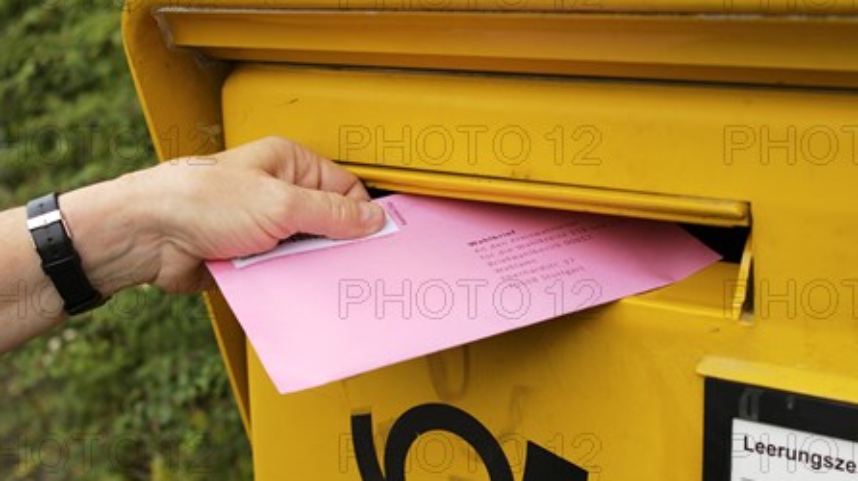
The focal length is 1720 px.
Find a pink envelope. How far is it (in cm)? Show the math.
Location: (439, 283)
Opposite edges: (239, 318), (708, 249)
Size in the image = sqrt((708 - 239)^2 + (318 - 249)^2) = 474 px
Physical size: about 20.0 cm
Depth = focal length * physical size / size in the image = 1720 * 20.0 / 474 = 72.6 cm
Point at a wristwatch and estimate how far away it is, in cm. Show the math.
Location: (60, 256)
Opposite edges: (35, 201), (85, 310)
Size in the image = sqrt((85 - 35)^2 + (310 - 201)^2) = 120 px
Physical size: about 5.8 cm
Depth = focal length * physical size / size in the image = 1720 * 5.8 / 120 = 83.1 cm
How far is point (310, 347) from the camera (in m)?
0.698
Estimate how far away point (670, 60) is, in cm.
66.3
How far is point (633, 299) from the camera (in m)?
0.700
